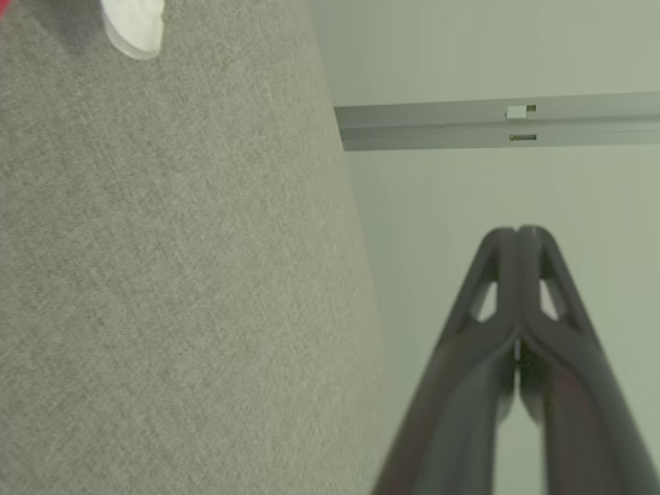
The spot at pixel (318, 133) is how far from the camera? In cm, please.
about 38.9 centimetres
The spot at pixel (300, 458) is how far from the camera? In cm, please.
about 35.2 centimetres
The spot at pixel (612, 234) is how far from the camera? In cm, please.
about 73.9 centimetres
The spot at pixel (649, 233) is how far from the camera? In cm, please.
about 71.8 centimetres
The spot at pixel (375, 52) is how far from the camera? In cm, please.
about 70.4 centimetres
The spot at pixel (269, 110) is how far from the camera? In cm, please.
about 32.1 centimetres
